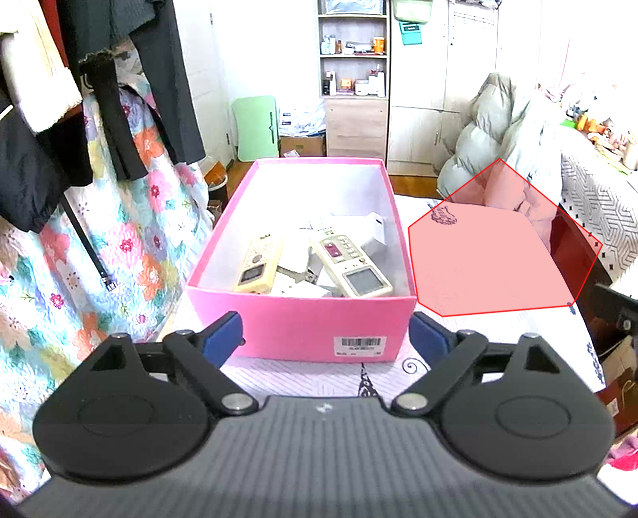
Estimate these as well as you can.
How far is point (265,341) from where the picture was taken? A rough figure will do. It's roughly 28 centimeters from the lens.
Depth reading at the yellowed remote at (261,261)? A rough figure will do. It's roughly 39 centimeters from the lens.
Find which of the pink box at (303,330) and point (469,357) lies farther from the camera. My answer is the pink box at (303,330).
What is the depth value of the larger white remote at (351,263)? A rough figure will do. It's roughly 36 centimeters from the lens.
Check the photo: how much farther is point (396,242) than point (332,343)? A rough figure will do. It's 4 centimeters deeper.
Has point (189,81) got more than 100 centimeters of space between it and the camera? yep
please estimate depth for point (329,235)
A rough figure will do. The depth is 40 centimeters.
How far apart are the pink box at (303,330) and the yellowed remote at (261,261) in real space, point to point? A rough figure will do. That's roughly 15 centimeters.
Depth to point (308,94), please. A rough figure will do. The camera is 217 centimeters from point (308,94).
